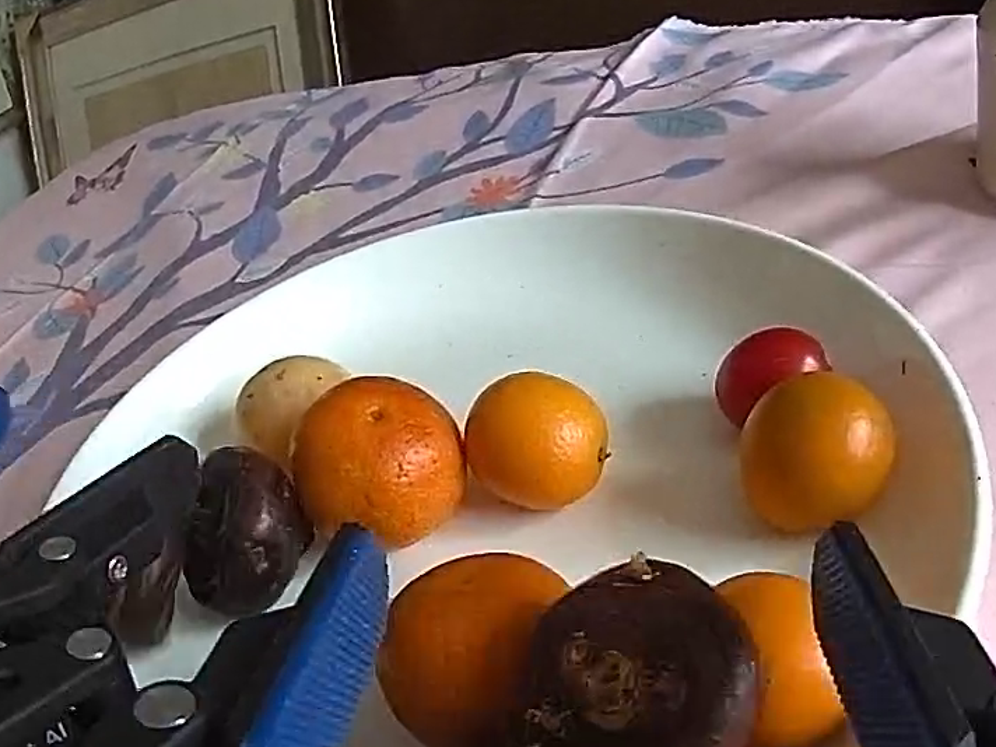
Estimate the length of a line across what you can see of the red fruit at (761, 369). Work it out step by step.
Actual size: about 3.1 cm
Endpoints: (716, 400), (812, 336)
Size in the image = sqrt((812 - 716)^2 + (400 - 336)^2) = 115 px
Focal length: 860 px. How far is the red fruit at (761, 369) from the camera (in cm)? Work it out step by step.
Depth = focal length * actual size / size in the image = 860 * 3.1 / 115 = 23.2 cm
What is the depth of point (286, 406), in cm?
23.4
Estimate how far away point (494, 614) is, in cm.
15.6
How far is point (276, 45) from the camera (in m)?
1.106
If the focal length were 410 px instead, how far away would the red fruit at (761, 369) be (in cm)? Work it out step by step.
Depth = focal length * actual size / size in the image = 410 * 3.1 / 115 = 11.1 cm
